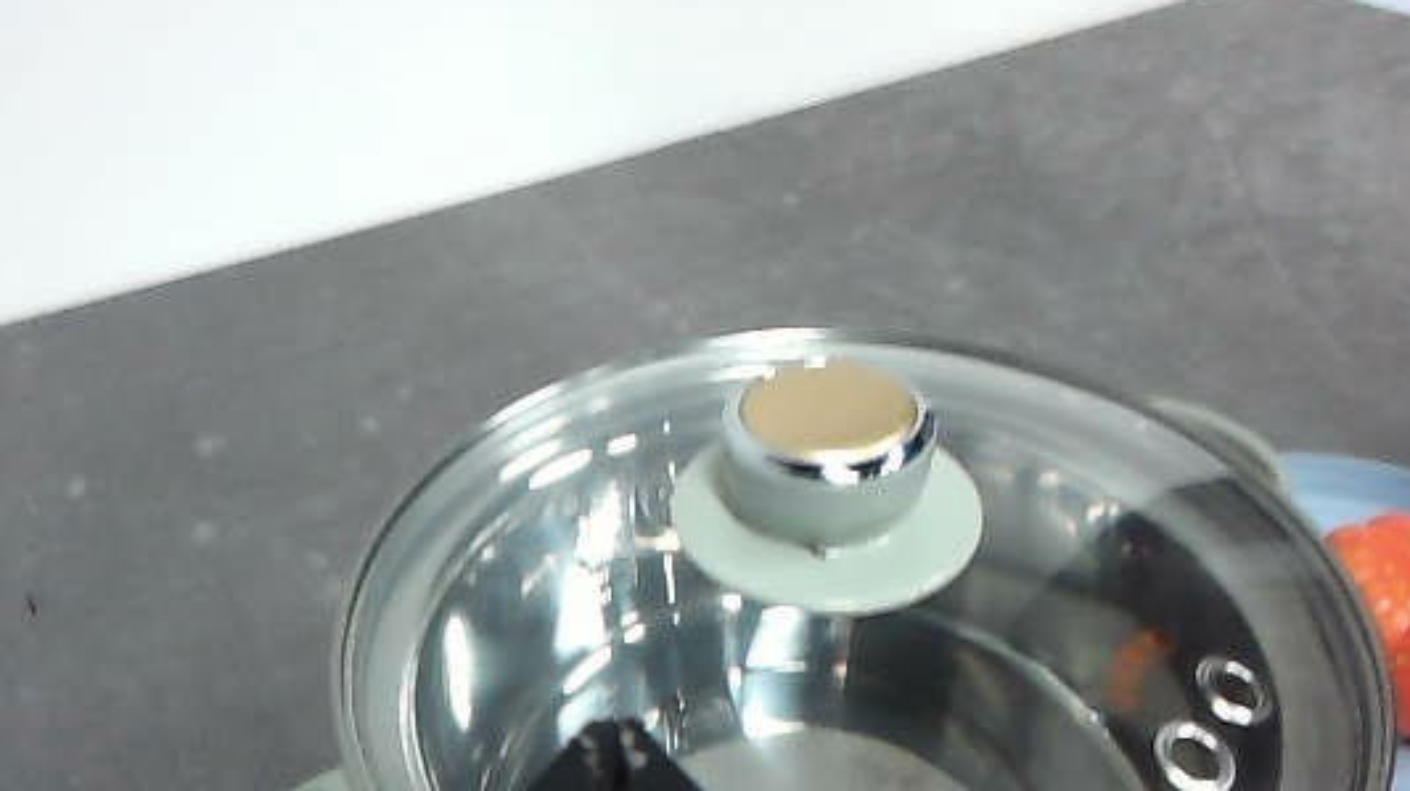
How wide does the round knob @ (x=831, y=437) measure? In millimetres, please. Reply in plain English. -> Approximately 44 mm.
